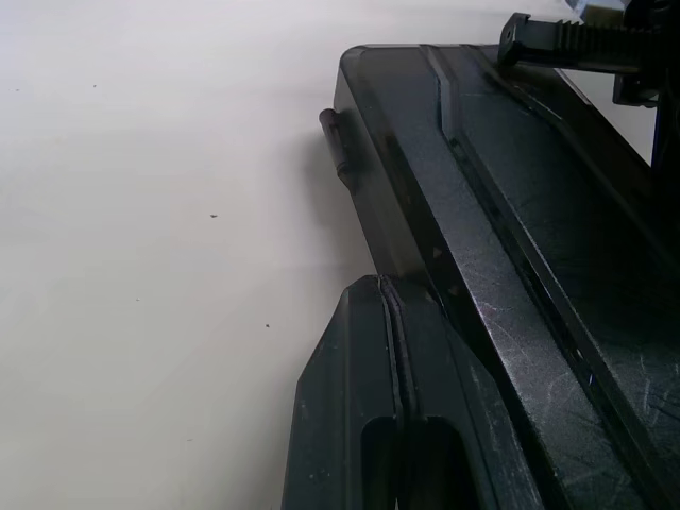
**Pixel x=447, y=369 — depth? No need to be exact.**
0.06 meters.

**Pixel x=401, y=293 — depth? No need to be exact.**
0.07 meters.

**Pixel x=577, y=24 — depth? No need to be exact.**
0.13 meters.

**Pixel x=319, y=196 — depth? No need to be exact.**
0.14 meters.

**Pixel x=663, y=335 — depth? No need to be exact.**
0.08 meters.

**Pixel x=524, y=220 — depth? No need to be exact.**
0.10 meters.

